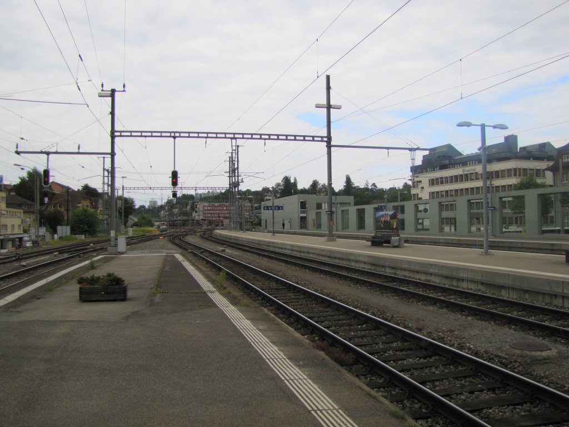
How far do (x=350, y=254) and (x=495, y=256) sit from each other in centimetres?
651

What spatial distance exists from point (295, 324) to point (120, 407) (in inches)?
192

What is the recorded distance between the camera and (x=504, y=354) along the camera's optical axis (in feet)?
21.9

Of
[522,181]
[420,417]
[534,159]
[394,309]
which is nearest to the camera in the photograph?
[420,417]

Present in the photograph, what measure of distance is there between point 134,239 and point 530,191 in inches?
1586

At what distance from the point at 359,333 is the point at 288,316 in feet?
6.85

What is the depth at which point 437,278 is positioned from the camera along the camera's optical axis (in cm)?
1527

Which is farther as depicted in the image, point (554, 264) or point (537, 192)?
point (537, 192)

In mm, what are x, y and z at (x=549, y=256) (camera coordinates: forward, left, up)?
(18703, -11436, -1856)

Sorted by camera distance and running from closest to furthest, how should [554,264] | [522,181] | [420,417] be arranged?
[420,417]
[554,264]
[522,181]

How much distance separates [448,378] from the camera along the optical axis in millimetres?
5520

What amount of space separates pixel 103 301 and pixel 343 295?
21.1ft

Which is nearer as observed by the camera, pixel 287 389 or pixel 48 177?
pixel 287 389

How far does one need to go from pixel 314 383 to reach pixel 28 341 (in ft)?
15.1

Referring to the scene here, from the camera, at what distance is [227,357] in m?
6.11

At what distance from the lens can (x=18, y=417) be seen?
13.3ft

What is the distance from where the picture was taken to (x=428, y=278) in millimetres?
15742

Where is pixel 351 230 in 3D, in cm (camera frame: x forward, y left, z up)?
(5538, -854, -216)

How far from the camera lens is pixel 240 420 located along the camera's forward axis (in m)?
4.12

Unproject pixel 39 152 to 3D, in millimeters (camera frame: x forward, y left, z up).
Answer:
(23859, 13488, 3345)

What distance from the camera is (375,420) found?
420 cm

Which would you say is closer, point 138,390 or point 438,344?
point 138,390

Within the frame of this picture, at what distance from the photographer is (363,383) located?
5.26 meters
